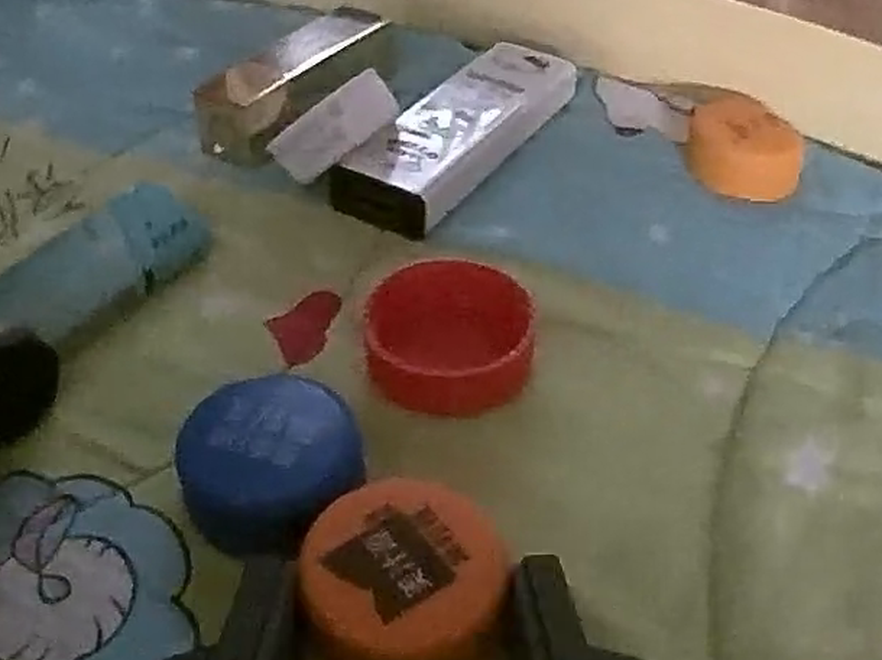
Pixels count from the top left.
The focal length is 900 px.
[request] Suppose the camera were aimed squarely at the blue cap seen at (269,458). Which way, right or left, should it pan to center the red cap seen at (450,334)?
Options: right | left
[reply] right
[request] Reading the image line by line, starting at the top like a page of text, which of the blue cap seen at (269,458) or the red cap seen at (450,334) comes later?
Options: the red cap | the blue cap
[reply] the blue cap
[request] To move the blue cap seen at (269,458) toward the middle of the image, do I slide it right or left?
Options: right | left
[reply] right
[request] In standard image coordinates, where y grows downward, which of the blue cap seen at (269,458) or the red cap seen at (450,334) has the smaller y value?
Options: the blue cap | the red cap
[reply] the red cap
